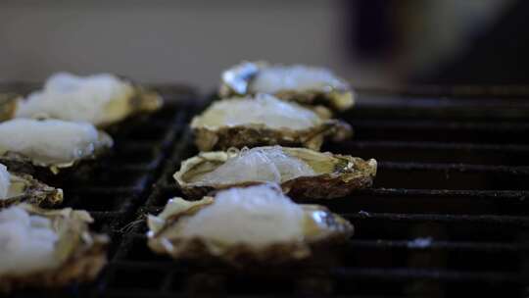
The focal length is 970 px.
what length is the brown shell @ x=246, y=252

10.0 centimetres.

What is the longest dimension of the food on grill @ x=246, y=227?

10.0 centimetres.

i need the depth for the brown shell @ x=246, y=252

46.4 centimetres.

